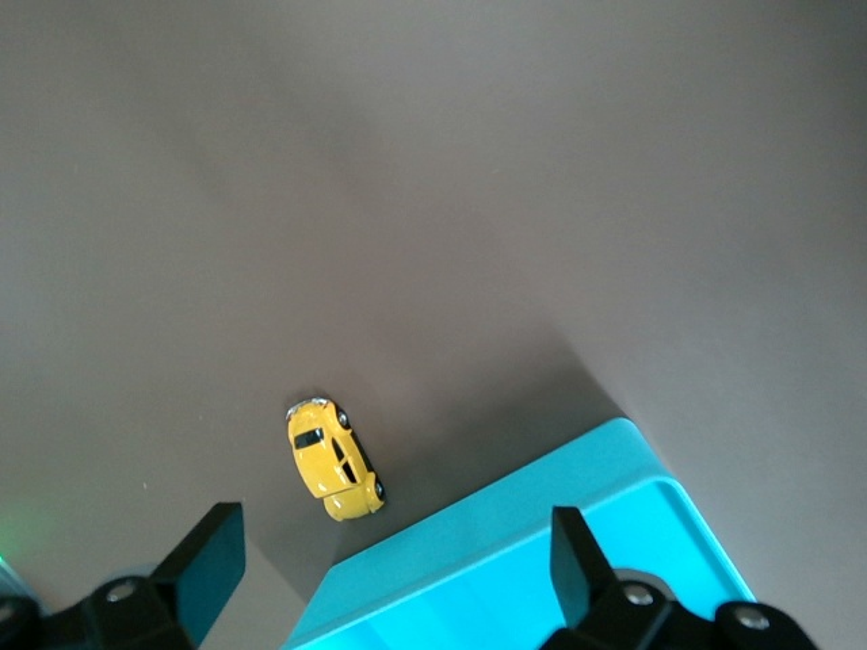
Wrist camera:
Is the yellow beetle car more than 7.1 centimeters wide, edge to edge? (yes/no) no
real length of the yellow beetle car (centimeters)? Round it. 10
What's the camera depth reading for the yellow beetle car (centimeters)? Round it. 40
